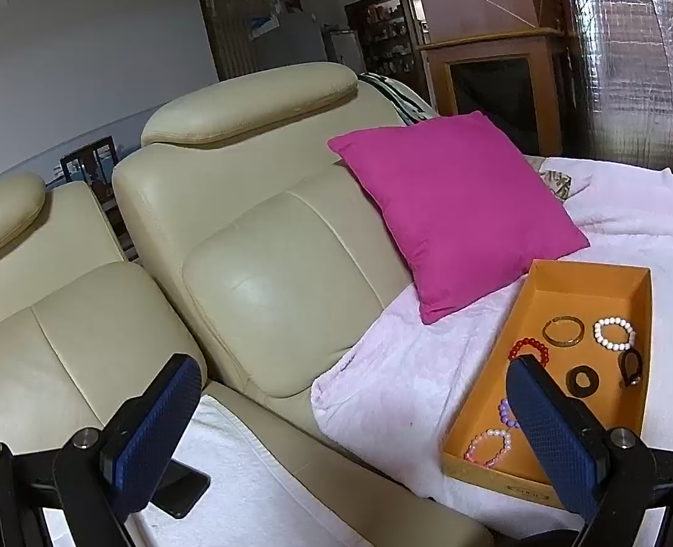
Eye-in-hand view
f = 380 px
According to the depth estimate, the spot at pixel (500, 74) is 0.969 meters from the camera.
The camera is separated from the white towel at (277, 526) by 0.345 meters.
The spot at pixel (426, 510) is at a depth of 0.364 meters.
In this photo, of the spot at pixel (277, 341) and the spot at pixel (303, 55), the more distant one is the spot at pixel (303, 55).
